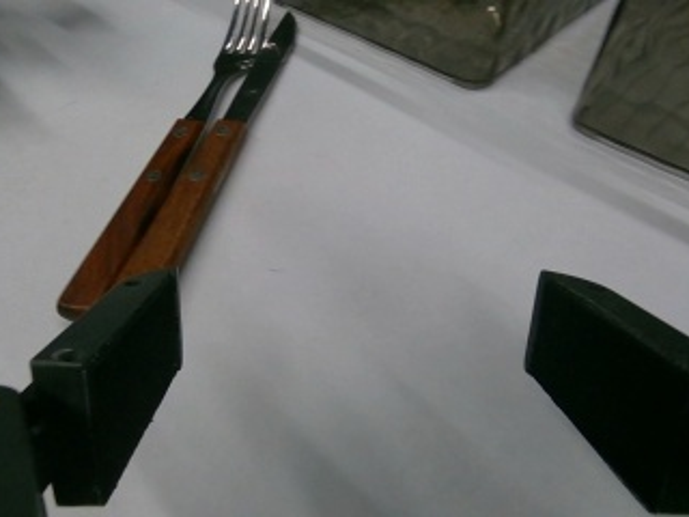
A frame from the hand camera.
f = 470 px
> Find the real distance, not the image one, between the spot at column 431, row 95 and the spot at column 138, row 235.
My estimate is 14.0 centimetres.
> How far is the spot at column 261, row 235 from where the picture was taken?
It's roughly 16.7 centimetres from the lens.
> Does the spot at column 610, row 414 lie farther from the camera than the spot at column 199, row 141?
no
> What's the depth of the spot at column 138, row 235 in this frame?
Roughly 15.6 centimetres.
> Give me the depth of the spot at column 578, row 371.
Estimated at 8.7 centimetres.
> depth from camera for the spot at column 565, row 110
It's about 20.6 centimetres away.
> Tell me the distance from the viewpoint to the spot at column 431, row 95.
Estimated at 21.4 centimetres.
